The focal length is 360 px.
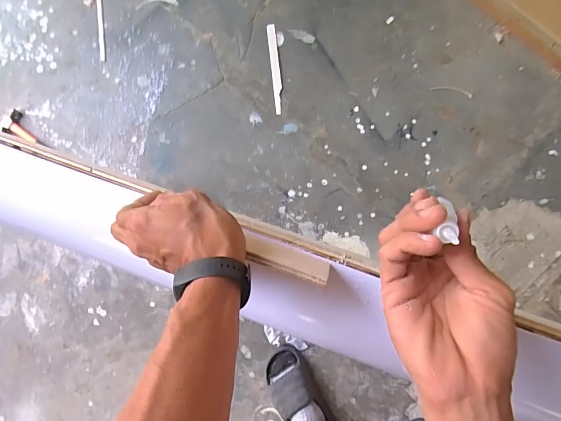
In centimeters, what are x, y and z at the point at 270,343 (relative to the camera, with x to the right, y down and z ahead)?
(-2.6, 34.9, 94.9)

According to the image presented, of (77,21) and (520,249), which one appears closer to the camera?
(520,249)

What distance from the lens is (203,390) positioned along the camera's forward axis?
0.214 metres

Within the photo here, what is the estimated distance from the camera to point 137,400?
202mm

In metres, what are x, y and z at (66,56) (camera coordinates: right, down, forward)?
(-0.654, -0.469, 1.104)

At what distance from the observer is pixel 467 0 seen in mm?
921

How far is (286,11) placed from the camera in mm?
990

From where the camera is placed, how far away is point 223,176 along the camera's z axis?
100.8 centimetres

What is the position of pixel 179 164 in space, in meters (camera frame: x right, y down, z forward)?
(-0.291, -0.133, 1.037)

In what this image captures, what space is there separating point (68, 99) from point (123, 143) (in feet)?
0.750

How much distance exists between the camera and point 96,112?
3.502 feet

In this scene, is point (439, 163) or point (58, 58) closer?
point (439, 163)

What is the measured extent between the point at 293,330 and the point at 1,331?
1090 mm

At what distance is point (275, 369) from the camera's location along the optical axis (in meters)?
0.935

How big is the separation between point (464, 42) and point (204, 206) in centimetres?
93.1

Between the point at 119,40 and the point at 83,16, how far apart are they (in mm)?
147

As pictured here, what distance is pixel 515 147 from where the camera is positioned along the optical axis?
3.017 ft

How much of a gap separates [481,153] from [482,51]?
10.11 inches

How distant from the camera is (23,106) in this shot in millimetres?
1113

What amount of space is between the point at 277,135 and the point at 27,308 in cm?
88.5

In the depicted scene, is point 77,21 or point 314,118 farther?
point 77,21
